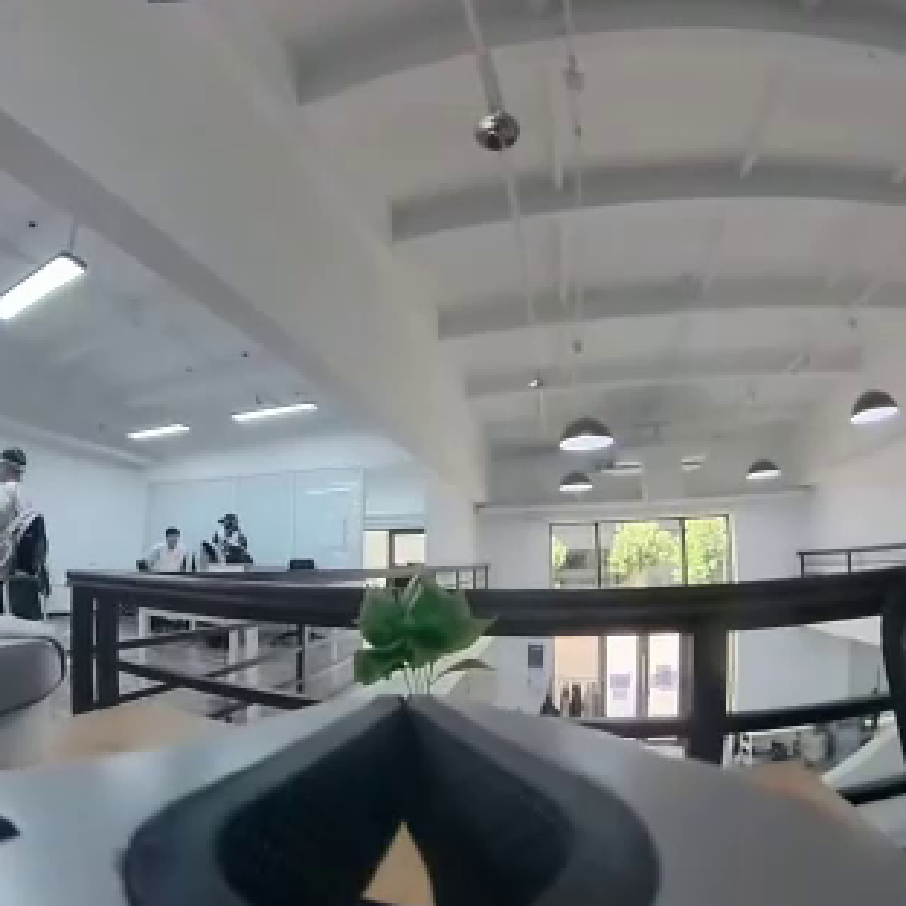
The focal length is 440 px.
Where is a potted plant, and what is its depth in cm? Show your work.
Location: (416, 619)
Edge pixels: (357, 628), (482, 638)
Size in the image = sqrt((482 - 357)**2 + (638 - 628)**2) = 125 px
Physical size ~ 13.9 cm
Distance from the camera = focal length * physical size / size in the image = 440 * 13.9 / 125 = 48.9 cm
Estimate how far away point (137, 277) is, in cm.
339.1
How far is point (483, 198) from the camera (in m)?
2.951
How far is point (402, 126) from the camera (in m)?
2.306
